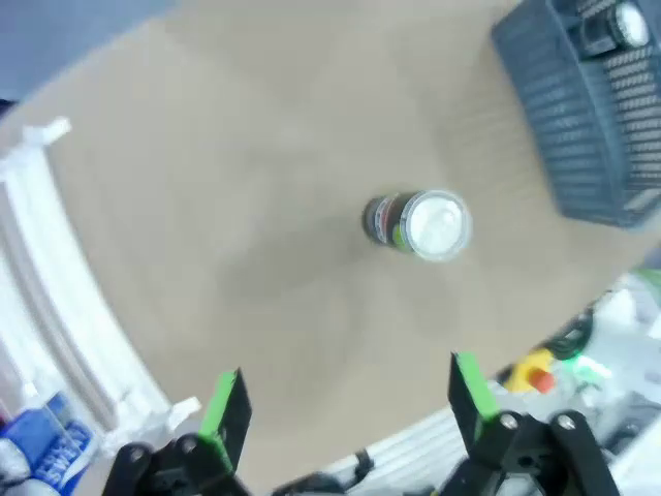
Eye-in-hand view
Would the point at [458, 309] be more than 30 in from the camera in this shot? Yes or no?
No
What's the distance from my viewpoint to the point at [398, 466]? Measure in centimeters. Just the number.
62.9
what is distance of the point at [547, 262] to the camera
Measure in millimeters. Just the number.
465
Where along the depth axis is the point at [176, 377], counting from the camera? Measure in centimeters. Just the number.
39.1
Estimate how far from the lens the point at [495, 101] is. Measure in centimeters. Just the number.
41.3
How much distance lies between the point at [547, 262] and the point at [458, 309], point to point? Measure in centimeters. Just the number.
15.6
